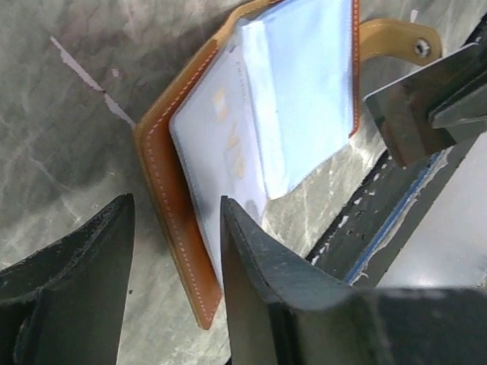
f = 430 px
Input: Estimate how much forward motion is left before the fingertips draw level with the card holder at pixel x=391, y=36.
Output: roughly 0.114 metres
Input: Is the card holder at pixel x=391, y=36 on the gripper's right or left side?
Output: right
